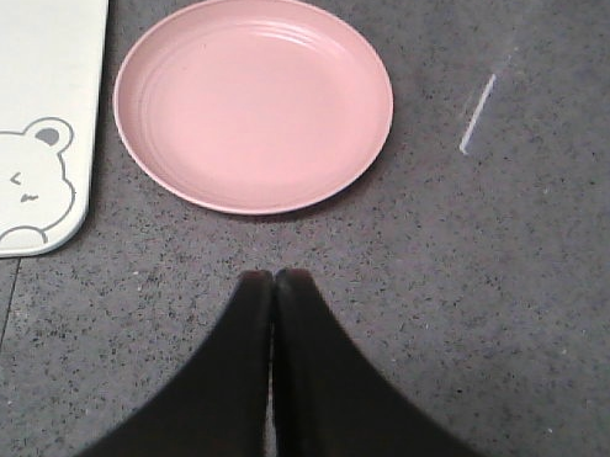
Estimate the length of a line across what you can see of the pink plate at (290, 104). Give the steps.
True span ≈ 19.6 cm
Endpoints: (113, 104), (392, 104)
Span in the image = 392 − 113 = 279 px
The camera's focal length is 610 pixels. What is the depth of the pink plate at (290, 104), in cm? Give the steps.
Depth = focal length × true span / span in the image = 610 × 19.6 / 279 = 42.9 cm
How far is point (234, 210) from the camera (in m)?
0.385
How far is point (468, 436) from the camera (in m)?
0.343
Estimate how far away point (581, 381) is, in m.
0.362
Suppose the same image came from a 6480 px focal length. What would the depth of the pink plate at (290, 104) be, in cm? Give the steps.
Depth = focal length × true span / span in the image = 6480 × 19.6 / 279 = 455.2 cm
